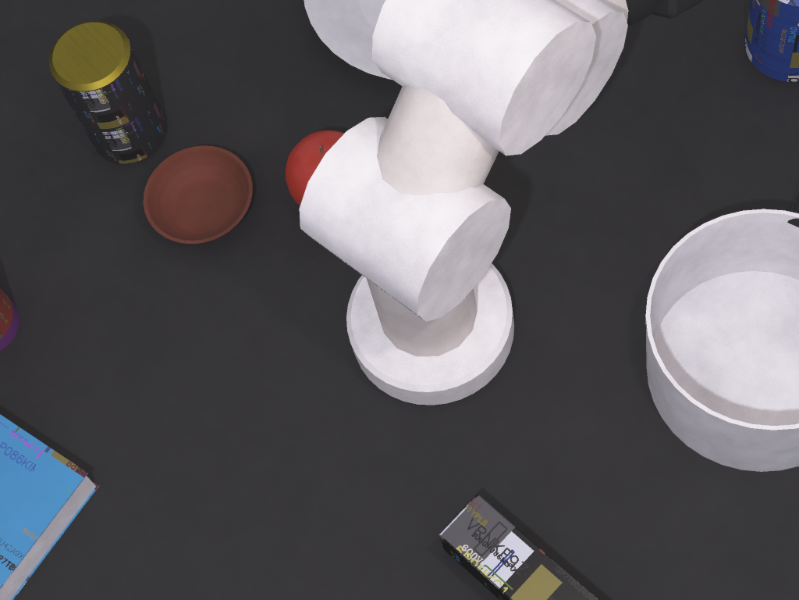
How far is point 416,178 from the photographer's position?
1009 mm

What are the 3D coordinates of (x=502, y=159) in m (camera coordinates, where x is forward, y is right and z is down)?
(1.289, 0.085, -0.115)

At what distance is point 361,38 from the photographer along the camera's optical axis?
134.4 centimetres

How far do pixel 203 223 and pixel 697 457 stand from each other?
44.3 centimetres

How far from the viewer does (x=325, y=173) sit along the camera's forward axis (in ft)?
3.394

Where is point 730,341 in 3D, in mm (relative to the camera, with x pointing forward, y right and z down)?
(1193, 252, 32)

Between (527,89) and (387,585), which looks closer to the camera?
(527,89)

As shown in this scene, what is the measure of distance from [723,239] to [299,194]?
0.333 metres

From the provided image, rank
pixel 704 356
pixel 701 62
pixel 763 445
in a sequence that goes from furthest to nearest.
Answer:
pixel 701 62
pixel 704 356
pixel 763 445

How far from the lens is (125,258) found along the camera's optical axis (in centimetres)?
129.2

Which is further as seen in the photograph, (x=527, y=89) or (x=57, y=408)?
(x=57, y=408)

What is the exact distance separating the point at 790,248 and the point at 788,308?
0.052m

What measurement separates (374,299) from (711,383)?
0.868 ft

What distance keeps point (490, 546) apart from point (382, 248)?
0.240m

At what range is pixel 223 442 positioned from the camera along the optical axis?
1.213 m

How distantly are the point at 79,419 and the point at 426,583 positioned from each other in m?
0.308

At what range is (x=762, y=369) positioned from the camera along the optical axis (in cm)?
118.0

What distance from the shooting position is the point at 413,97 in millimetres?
1000

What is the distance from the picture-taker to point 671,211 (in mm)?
1250

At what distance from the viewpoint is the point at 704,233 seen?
45.07 inches

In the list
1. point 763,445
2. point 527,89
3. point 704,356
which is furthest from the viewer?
point 704,356

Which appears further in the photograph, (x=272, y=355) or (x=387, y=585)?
(x=272, y=355)

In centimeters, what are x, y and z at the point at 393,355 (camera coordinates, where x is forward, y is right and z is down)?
(118.8, -0.4, 4.2)
